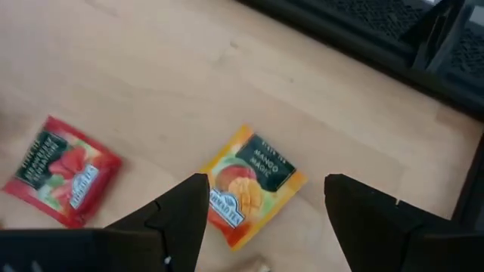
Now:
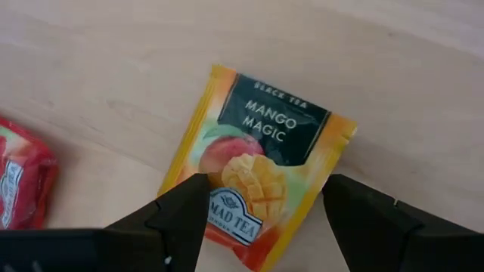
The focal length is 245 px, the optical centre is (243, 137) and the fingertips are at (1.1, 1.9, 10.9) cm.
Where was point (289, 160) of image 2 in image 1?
[268, 187]
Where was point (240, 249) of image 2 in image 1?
[228, 230]
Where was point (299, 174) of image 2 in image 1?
[272, 196]
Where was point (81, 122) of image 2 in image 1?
[138, 145]
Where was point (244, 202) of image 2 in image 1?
[238, 203]
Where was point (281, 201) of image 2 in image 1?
[258, 208]
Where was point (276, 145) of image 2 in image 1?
[264, 178]
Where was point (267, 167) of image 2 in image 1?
[256, 188]
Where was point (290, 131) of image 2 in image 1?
[273, 173]
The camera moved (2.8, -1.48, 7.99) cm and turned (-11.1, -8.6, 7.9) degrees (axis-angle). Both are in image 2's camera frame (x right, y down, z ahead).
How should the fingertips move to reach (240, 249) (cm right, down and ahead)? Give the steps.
In image 1: (228, 230)
Lens distortion: small
Without the rotation = (228, 230) rotated by (11.1, 8.6, -7.9) degrees = (274, 178)
Shift in y = 178 − 249 = -71 px
Pixels from centre = 178 − 137 = 41 px
Depth = (focal length × move down − pixels from centre × move ahead) ÷ shift = (245 × (-1.48) − 41 × 7.99) ÷ (-71) = (-362.6 − 327.59) ÷ (-71) = -690.19 ÷ (-71) = 9.7 cm
Right of the camera = (x − centre x) × depth ÷ focal length = (240 − 243) × 9.7 ÷ 245 = -0.1 cm
Down from the camera = (y − centre y) × depth ÷ focal length = (249 − 137) × 9.7 ÷ 245 = 4.4 cm
Offset = (right, down, depth) − fingertips = (-0.1, 4.4, 9.7) − (1.1, 1.9, 10.9) = (-1.2, 2.5, -1.2) cm
Between the fingers? no
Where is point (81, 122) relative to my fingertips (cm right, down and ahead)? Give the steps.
In image 1: (138, 145)
Lens distortion: small
Without the rotation = (138, 145) rotated by (11.1, 8.6, -7.9) degrees = (177, 109)
Shift in x = 177 − 81 = 96 px
Pixels from centre = 177 − 243 = -66 px
Depth = (focal length × move right − pixels from centre × move ahead) ÷ shift = (245 × 2.8 − (-66) × 7.99) ÷ 96 = (686 − (-527.34)) ÷ 96 = 1213.34 ÷ 96 = 12.6 cm
Right of the camera = (x − centre x) × depth ÷ focal length = (81 − 243) × 12.6 ÷ 245 = -8.3 cm
Down from the camera = (y − centre y) × depth ÷ focal length = (122 − 137) × 12.6 ÷ 245 = -0.8 cm
Offset = (right, down, depth) − fingertips = (-8.3, -0.8, 12.6) − (1.1, 1.9, 10.9) = (-9.4, -2.7, 1.7) cm
Between the fingers? no
